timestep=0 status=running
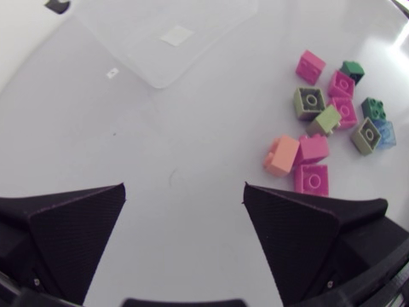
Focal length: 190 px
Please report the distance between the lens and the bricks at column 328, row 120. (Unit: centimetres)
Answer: 16.8
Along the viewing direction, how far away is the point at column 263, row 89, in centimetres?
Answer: 21.7
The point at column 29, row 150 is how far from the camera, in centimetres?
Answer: 23.8
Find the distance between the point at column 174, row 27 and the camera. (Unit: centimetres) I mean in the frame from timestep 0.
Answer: 26.5
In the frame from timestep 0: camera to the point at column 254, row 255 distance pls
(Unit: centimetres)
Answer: 17.0
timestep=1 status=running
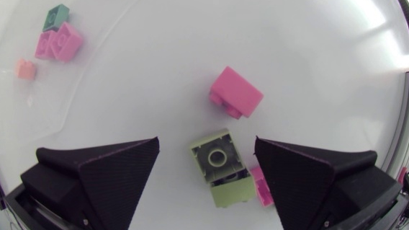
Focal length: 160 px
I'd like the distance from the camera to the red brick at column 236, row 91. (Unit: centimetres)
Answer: 10.2
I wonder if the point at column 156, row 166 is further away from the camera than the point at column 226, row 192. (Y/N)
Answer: Y
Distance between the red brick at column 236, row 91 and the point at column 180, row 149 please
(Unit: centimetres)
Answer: 6.9
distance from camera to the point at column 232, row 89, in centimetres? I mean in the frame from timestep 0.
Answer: 22.1
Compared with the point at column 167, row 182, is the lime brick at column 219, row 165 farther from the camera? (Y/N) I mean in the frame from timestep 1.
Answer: N
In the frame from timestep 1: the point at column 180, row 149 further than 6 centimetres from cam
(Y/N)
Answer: Y
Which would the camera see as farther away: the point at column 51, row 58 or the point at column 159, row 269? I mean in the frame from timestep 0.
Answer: point at column 51, row 58
